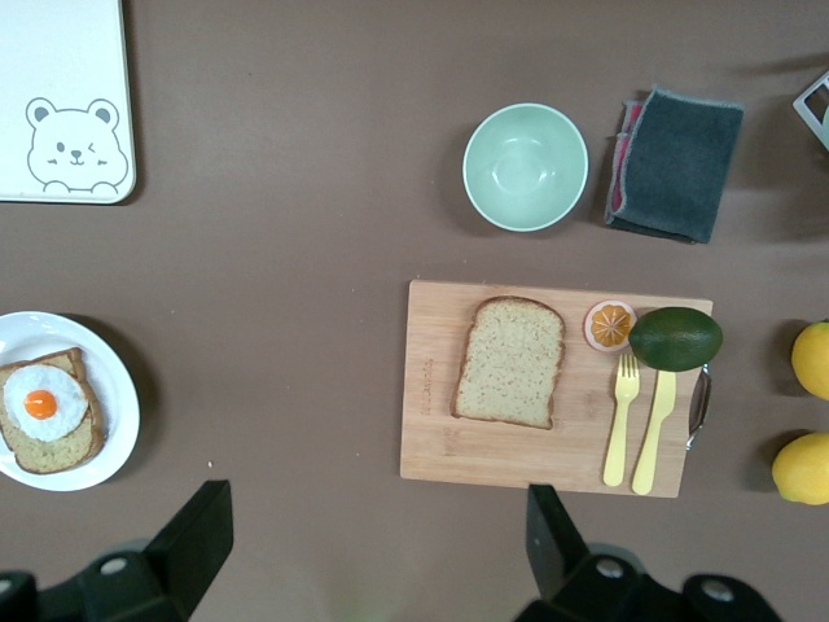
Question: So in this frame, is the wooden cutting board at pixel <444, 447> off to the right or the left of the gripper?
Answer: Right.

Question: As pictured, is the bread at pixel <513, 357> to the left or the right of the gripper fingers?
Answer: Right.

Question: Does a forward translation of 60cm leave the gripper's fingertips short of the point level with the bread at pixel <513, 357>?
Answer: No.

